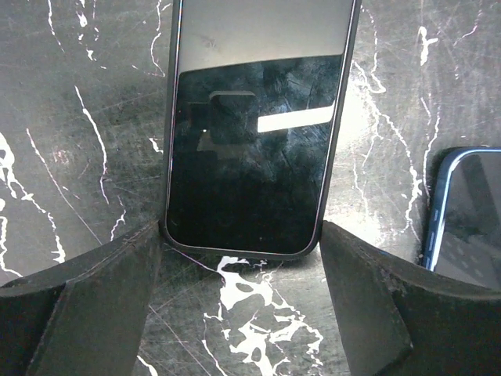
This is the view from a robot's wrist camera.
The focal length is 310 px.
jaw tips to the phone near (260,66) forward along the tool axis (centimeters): 3.7
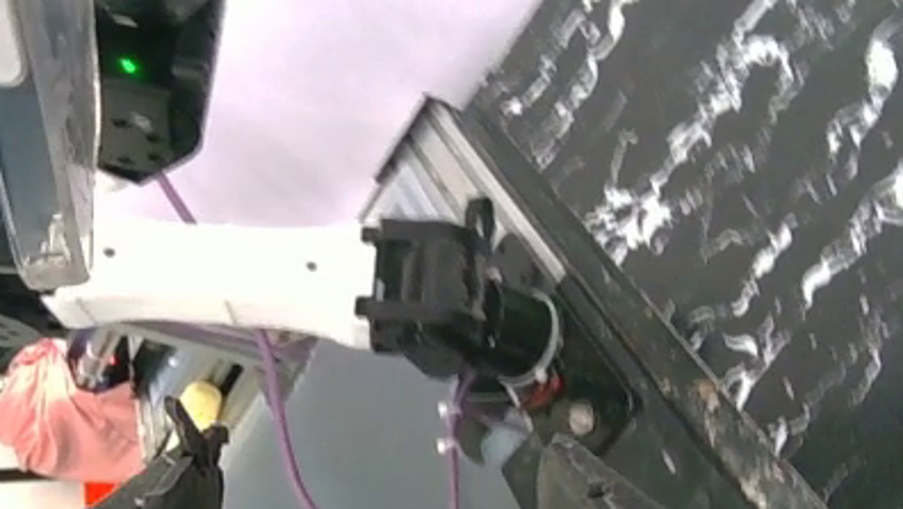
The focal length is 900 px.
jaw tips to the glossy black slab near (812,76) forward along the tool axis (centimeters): 34.7
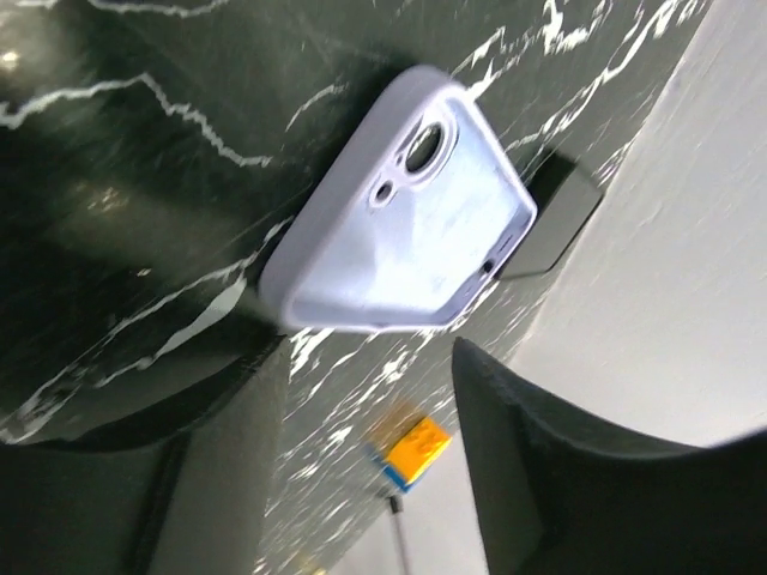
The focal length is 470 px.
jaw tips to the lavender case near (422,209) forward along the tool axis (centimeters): 4.3
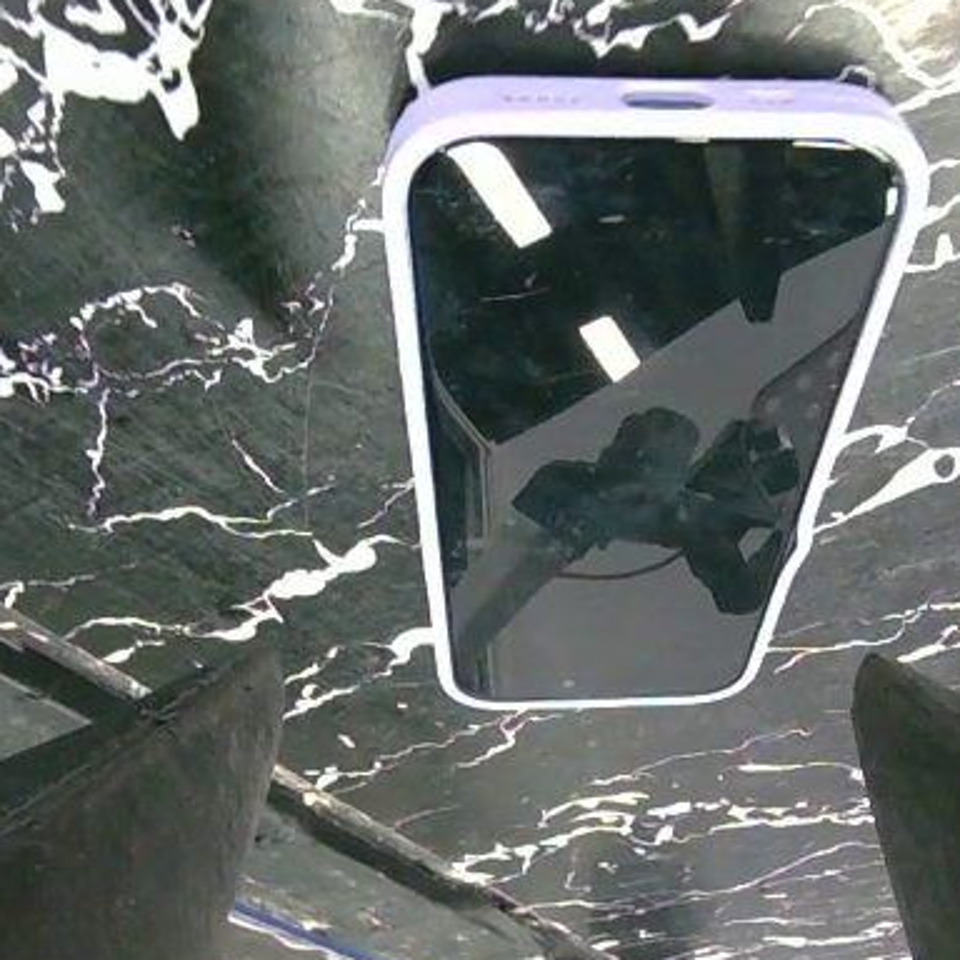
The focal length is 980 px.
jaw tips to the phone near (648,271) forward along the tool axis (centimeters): 4.2
